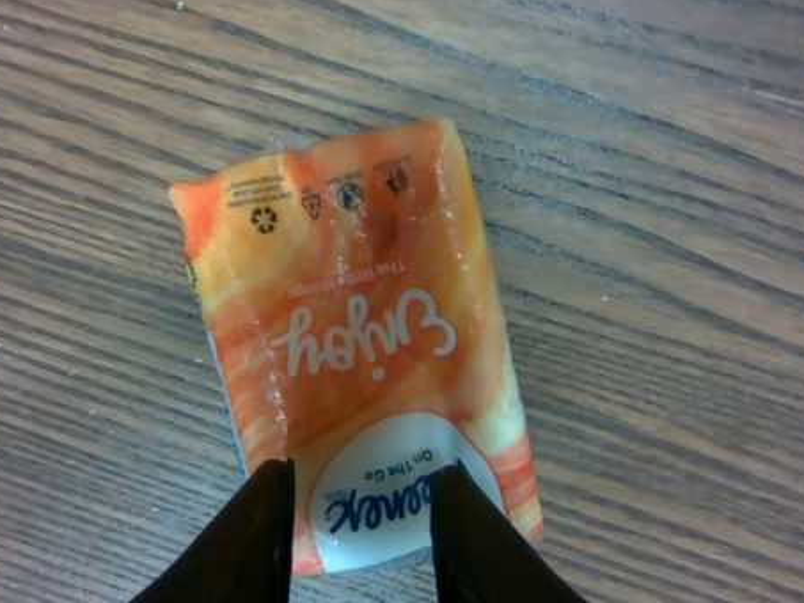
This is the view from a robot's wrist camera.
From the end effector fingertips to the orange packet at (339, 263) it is 4 centimeters.
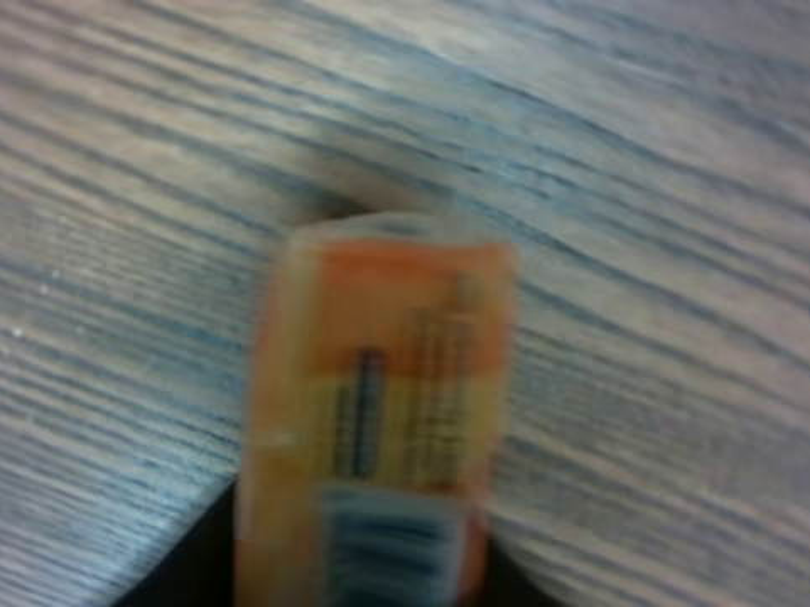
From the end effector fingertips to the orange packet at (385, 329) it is 5 centimeters.
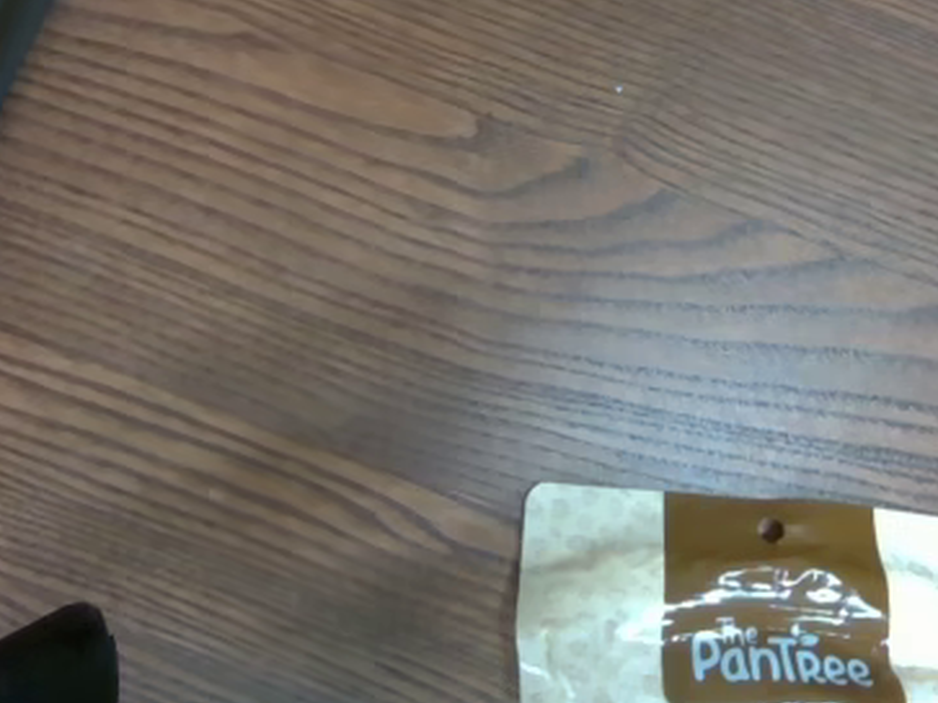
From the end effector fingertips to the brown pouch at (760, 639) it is 17 centimeters.
